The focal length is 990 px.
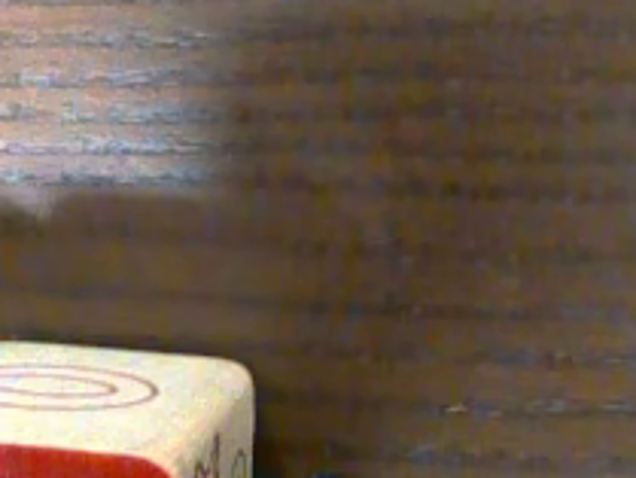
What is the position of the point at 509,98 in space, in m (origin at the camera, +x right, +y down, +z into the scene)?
(0.018, -0.013, 0.093)

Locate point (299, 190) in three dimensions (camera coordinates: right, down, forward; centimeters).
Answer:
(-0.2, -0.5, 9.6)

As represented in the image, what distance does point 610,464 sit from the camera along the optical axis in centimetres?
9.7

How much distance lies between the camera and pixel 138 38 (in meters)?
0.10

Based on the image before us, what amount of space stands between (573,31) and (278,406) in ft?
0.15

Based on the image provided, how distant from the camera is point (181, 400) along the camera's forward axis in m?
0.09

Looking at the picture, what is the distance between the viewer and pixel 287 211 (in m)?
0.10

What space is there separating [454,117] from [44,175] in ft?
0.14

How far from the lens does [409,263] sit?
0.316 ft

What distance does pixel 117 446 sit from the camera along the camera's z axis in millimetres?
76

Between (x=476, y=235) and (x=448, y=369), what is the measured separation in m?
0.01

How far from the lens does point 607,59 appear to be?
0.299ft

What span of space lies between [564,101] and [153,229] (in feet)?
0.14

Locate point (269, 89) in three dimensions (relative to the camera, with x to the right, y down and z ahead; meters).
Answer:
(-0.005, -0.015, 0.095)

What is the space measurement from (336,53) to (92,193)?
2.8cm

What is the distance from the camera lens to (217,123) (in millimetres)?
96

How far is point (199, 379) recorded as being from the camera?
0.305ft
